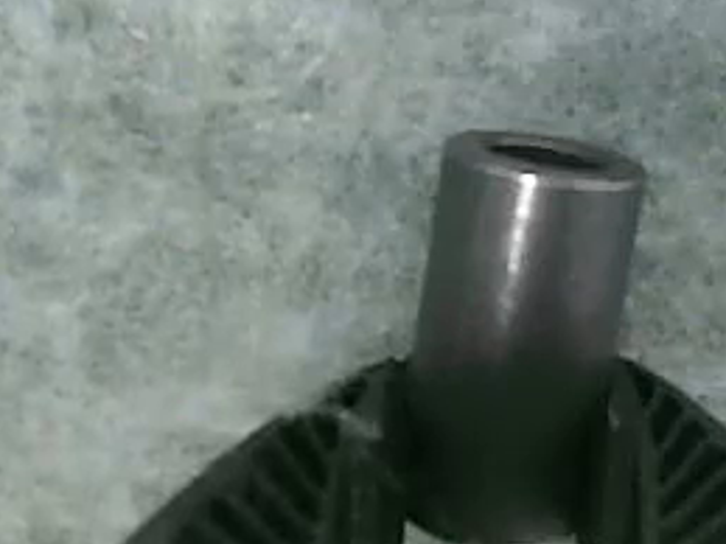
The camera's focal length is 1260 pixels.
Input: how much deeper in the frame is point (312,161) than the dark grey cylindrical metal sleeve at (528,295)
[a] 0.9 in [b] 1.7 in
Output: a
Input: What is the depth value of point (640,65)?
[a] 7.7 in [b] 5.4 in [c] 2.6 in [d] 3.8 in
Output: b
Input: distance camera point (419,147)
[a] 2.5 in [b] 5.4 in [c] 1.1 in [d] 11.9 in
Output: b
